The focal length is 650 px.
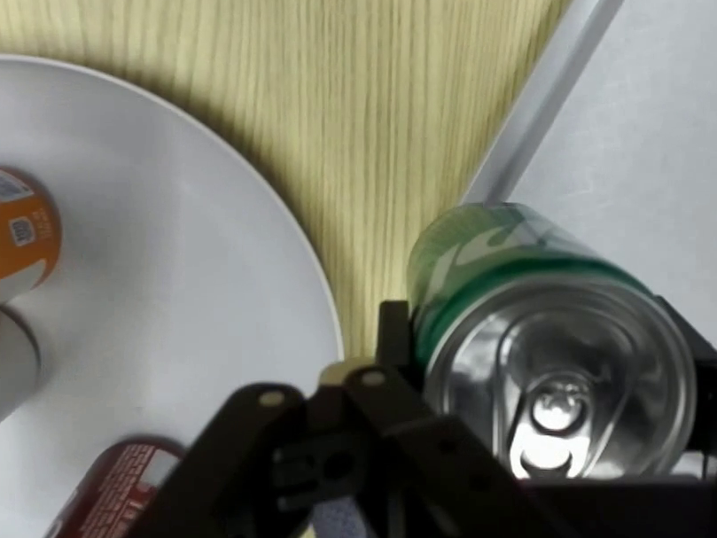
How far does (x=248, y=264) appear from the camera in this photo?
29.2 centimetres

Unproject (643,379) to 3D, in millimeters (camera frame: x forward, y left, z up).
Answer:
(129, -59, -23)

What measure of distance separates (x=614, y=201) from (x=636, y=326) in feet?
0.524

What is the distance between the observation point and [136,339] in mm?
309

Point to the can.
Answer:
(503,237)

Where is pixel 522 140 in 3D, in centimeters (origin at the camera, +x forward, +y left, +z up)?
(26.6, -6.9, 5.4)

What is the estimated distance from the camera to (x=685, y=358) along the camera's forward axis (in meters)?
0.127

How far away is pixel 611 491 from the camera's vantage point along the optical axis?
9.0 centimetres

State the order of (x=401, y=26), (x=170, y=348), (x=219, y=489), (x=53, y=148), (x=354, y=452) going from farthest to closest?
(x=170, y=348) > (x=53, y=148) > (x=401, y=26) > (x=354, y=452) > (x=219, y=489)

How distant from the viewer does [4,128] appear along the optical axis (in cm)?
28.1

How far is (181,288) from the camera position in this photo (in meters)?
0.299

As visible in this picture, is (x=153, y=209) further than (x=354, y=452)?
Yes

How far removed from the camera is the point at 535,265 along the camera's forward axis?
135mm

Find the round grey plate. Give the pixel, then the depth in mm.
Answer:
[184, 263], 295 mm

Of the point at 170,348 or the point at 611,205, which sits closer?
the point at 611,205

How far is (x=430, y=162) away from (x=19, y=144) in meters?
0.174

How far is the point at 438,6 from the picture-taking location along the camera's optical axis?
10.12 inches

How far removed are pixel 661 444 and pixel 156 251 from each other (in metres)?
0.229

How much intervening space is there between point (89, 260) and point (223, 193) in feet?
0.231
